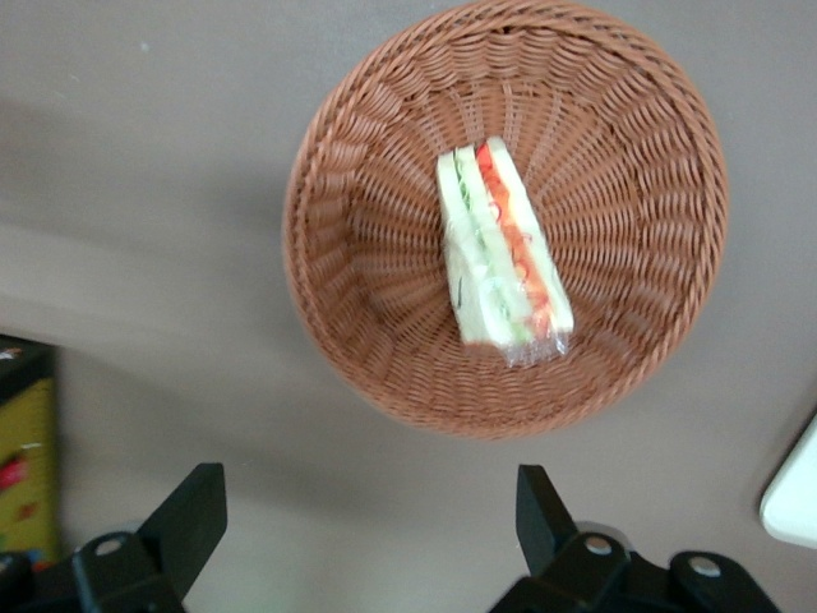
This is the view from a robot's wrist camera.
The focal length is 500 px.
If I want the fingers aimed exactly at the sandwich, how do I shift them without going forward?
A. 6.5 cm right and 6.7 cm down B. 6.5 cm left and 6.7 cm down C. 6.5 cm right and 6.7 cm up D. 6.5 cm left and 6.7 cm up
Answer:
C
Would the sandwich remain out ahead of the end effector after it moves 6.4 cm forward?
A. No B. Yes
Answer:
B
